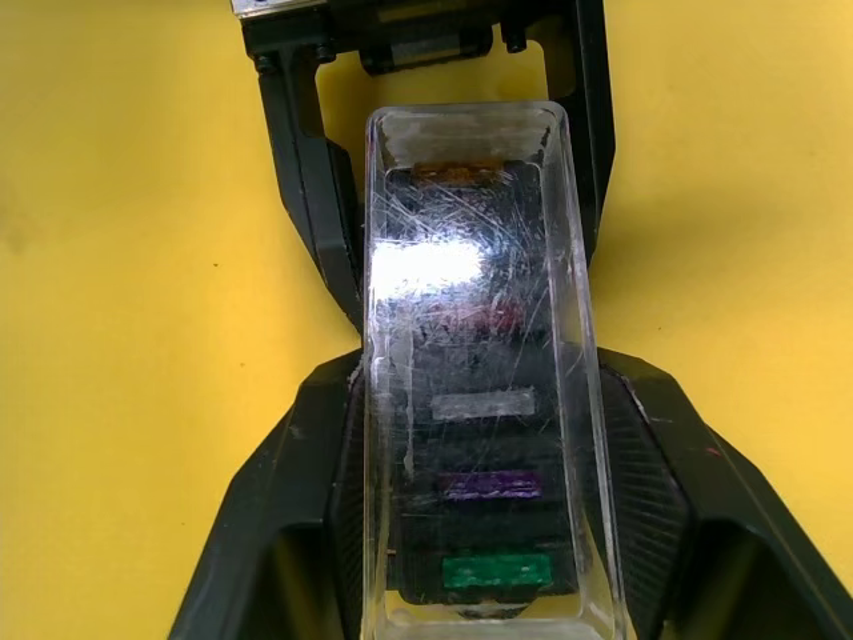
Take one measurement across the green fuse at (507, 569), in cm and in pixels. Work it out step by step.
True size ≈ 1.7 cm
Opposite edges: (443, 573), (550, 568)
Size in the image = sqrt((550 - 443)^2 + (573 - 568)^2) = 107 px
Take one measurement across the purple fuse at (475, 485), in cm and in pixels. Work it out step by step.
True size ≈ 1.6 cm
Opposite edges: (440, 487), (540, 483)
Size in the image = sqrt((540 - 440)^2 + (487 - 483)^2) = 100 px
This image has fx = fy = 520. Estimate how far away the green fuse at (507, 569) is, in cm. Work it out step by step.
Distance = focal length * true size / size in the image = 520 * 1.7 / 107 = 8.3 cm
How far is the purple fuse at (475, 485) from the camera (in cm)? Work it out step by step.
Distance = focal length * true size / size in the image = 520 * 1.6 / 100 = 8.3 cm
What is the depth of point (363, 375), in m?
0.086
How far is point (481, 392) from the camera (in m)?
0.088
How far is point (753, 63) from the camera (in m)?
0.150
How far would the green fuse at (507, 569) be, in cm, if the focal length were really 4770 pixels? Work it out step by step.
Distance = focal length * true size / size in the image = 4770 * 1.7 / 107 = 75.8 cm
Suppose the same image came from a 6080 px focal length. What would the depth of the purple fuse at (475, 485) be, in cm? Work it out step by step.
Distance = focal length * true size / size in the image = 6080 * 1.6 / 100 = 97.3 cm
